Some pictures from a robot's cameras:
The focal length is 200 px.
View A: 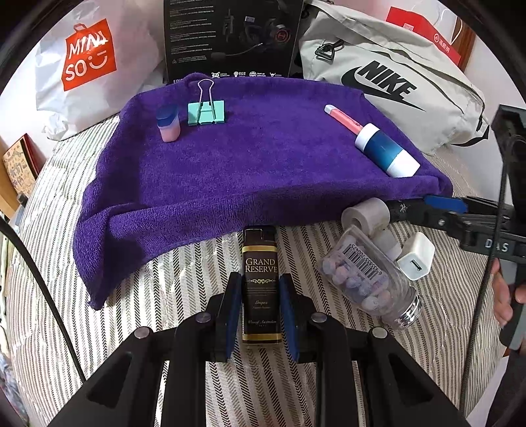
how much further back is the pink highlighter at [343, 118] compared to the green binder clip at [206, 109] 1.3 in
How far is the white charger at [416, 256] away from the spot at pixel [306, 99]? 9.7 in
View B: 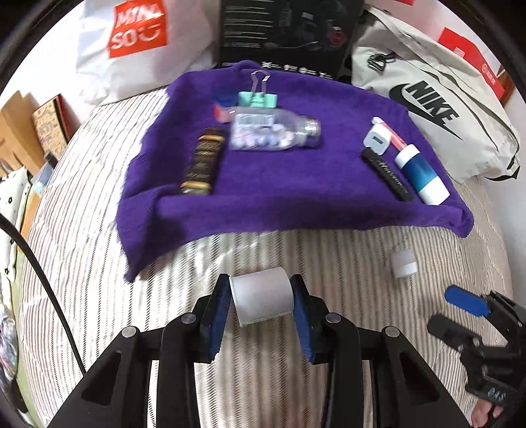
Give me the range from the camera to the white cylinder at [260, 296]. 3.8 in
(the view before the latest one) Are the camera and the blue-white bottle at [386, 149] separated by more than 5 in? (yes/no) yes
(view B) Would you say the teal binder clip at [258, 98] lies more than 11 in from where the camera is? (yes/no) no
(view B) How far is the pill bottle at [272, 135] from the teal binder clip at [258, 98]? 2.8 in
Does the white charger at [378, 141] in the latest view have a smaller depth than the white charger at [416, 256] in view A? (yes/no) no
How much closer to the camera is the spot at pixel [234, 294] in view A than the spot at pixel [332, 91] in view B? 4.8 in
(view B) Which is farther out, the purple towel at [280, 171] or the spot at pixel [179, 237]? the purple towel at [280, 171]
